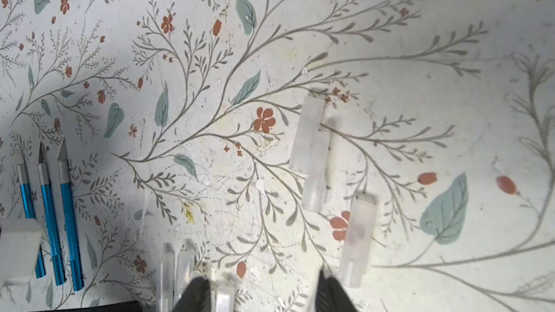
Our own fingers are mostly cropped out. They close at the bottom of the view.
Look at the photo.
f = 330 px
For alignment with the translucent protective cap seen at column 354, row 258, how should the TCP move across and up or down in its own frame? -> right 4.4 centimetres; down 4.9 centimetres
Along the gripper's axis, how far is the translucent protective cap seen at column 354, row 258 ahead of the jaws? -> about 5.5 centimetres
